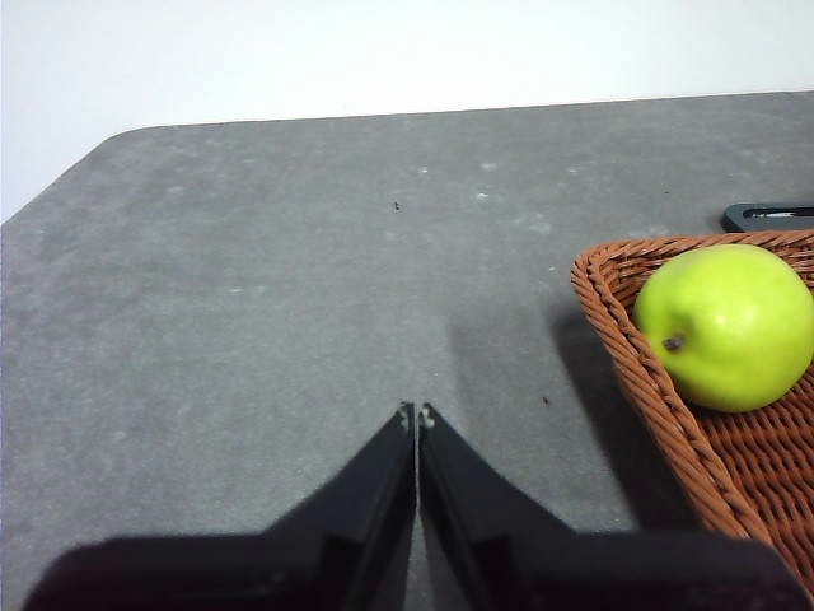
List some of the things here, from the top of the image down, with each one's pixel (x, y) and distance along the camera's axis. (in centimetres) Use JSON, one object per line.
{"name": "black plastic object", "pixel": [738, 218], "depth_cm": 44.2}
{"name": "green apple", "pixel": [731, 326], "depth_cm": 22.8}
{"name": "brown wicker basket", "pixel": [749, 474], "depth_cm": 23.8}

